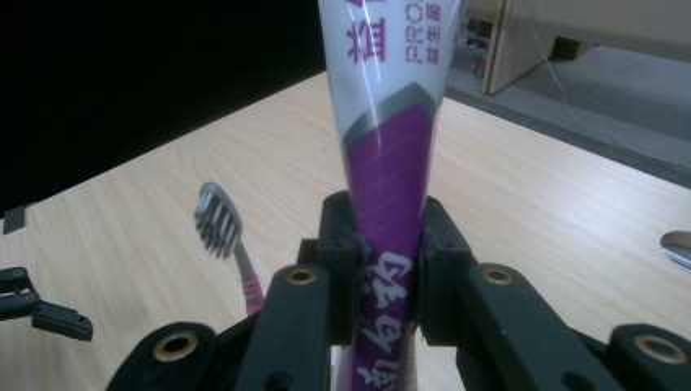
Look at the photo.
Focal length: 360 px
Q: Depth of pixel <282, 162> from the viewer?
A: 17.7 inches
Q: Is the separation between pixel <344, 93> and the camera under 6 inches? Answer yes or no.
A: yes
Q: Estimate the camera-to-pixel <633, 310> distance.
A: 10.7 inches
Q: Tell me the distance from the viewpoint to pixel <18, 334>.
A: 12.1 inches
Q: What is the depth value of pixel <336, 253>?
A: 2.9 inches
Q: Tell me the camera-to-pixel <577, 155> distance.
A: 16.1 inches
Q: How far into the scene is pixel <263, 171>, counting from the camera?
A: 17.2 inches
